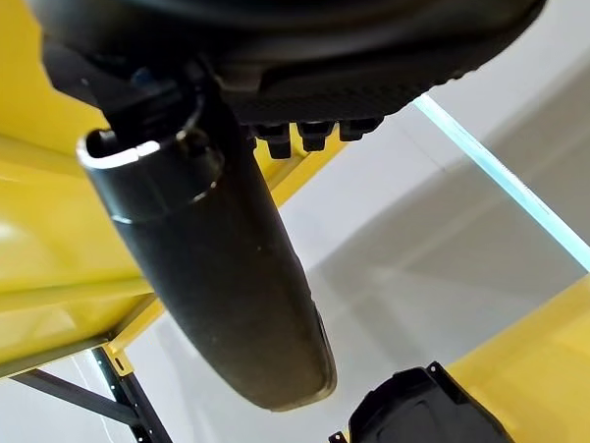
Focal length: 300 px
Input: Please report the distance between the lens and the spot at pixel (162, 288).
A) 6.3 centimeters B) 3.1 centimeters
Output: A) 6.3 centimeters
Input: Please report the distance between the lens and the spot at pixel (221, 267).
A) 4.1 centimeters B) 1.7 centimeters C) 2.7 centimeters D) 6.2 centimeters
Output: D) 6.2 centimeters
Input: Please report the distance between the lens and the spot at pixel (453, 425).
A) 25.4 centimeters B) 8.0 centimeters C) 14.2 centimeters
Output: A) 25.4 centimeters
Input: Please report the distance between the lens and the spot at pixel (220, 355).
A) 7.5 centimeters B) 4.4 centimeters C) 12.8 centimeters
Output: A) 7.5 centimeters
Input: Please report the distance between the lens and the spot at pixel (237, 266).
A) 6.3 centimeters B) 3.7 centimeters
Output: A) 6.3 centimeters
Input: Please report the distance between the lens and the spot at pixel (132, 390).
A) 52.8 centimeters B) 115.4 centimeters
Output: A) 52.8 centimeters
